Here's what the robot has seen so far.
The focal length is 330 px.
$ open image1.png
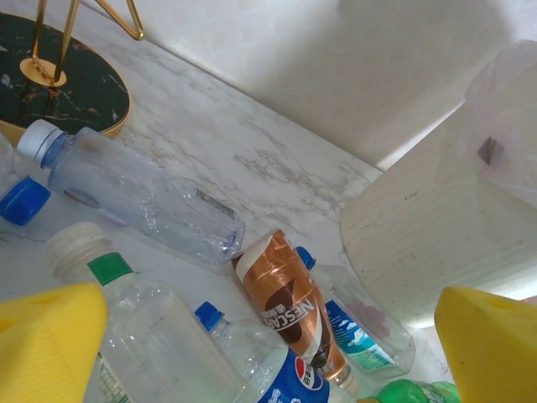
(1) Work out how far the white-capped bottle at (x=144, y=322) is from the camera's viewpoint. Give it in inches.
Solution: 7.5 inches
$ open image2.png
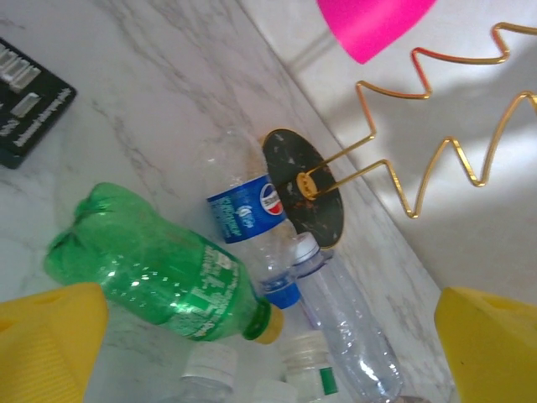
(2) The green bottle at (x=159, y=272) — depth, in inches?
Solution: 6.9 inches
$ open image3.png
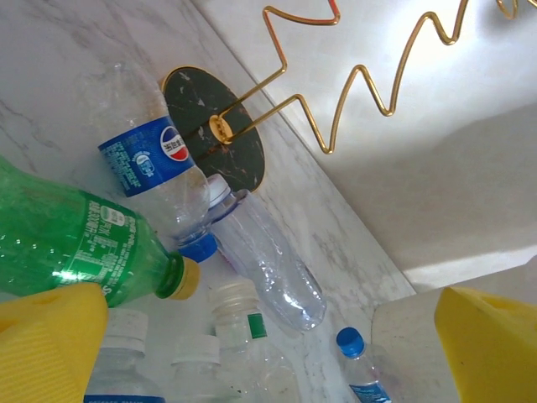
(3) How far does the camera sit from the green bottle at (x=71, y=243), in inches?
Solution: 6.1 inches
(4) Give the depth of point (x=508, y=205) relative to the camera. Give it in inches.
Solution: 24.2 inches
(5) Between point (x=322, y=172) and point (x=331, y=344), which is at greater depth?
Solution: Point (x=322, y=172)
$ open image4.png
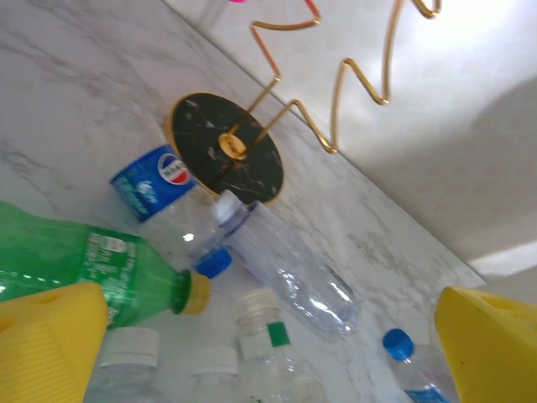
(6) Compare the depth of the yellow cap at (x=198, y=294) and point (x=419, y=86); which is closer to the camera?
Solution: The yellow cap at (x=198, y=294)
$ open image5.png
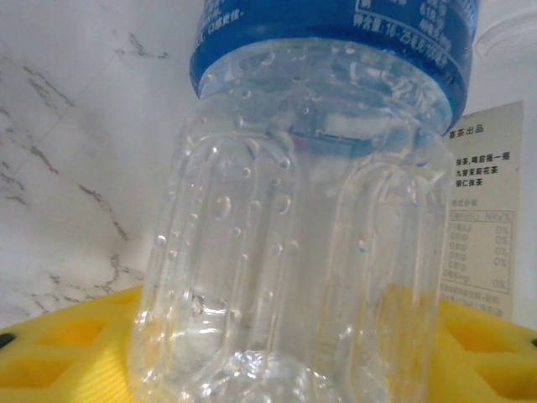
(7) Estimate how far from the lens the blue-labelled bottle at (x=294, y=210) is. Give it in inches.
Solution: 2.5 inches
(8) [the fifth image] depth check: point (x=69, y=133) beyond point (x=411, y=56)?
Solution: Yep
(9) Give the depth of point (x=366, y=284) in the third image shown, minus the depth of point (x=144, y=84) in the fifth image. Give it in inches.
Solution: 19.1 inches
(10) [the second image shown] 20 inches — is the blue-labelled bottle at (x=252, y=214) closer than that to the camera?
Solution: Yep
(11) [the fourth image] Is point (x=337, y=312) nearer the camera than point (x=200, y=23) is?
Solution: Yep
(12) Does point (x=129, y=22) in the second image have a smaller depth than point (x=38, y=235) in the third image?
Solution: Nope
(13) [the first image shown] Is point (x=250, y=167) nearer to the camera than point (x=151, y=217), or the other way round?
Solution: Point (x=151, y=217)
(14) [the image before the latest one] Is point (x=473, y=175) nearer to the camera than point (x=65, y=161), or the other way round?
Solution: Point (x=65, y=161)
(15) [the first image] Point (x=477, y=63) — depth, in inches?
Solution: 22.4 inches
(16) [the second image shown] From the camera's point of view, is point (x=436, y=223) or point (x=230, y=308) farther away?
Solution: Point (x=436, y=223)
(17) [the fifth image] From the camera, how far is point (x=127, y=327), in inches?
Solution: 2.7 inches
